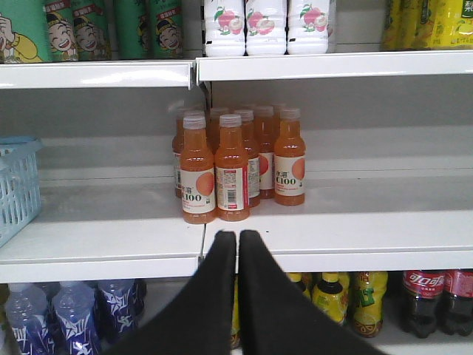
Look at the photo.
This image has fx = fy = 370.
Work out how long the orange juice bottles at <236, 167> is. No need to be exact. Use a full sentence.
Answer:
The true length of the orange juice bottles at <236, 167>, not its pixel size, is 20 cm.
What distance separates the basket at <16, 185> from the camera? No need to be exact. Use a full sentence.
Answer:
From where the picture was taken, the basket at <16, 185> is about 64 cm away.
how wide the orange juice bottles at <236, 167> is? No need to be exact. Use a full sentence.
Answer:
To grasp the orange juice bottles at <236, 167>, the gripper must open about 6 cm.
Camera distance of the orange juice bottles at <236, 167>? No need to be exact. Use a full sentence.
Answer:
From the lens, the orange juice bottles at <236, 167> are about 65 cm away.
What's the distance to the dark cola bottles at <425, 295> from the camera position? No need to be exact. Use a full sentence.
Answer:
The image puts the dark cola bottles at <425, 295> at a depth of 75 cm.
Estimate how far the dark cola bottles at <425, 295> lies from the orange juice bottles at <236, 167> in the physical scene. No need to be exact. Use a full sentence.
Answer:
As the crow flies, the orange juice bottles at <236, 167> to the dark cola bottles at <425, 295> is 47 cm.
